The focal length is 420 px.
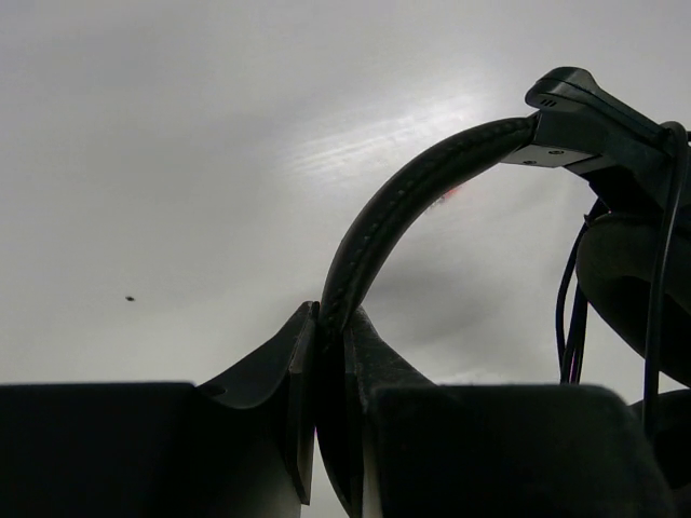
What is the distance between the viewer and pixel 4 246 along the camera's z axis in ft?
0.887

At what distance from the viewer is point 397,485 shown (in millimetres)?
32

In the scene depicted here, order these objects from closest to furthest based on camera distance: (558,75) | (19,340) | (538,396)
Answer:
(538,396), (558,75), (19,340)

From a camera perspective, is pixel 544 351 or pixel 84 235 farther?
pixel 544 351

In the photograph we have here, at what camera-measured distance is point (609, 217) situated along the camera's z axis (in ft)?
0.504

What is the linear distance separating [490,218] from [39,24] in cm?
32.8

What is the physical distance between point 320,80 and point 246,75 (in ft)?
0.163

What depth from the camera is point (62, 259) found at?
0.273 meters

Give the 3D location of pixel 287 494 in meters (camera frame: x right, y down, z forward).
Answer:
(-0.010, 0.037, 0.067)

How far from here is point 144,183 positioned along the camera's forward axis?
27.8 centimetres

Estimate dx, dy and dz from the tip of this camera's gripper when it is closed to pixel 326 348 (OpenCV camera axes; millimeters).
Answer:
(0, 7, -31)

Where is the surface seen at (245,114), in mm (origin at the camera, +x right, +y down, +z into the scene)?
(-70, -102, 284)

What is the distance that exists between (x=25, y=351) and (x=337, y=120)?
0.839 feet

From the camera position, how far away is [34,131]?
0.893 ft

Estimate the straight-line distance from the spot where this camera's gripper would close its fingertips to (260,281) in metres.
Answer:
0.146

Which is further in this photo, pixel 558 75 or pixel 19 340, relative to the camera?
pixel 19 340

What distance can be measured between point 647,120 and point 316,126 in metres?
0.200

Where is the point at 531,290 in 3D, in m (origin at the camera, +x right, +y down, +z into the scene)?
(0.132, 0.019, 0.302)

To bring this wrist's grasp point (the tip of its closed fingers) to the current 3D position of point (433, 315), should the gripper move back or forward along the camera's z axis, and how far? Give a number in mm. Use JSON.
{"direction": "forward", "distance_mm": 146}

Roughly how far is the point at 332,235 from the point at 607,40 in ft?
0.820

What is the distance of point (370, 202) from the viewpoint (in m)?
0.124

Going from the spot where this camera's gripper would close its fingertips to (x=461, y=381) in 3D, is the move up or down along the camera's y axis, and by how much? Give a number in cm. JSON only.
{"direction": "down", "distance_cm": 6.6}

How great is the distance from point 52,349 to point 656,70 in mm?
469

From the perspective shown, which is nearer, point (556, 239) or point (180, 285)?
point (180, 285)

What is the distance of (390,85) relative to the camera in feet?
0.963

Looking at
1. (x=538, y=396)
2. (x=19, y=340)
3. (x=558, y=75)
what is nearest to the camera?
(x=538, y=396)

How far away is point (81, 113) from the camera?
0.275 meters
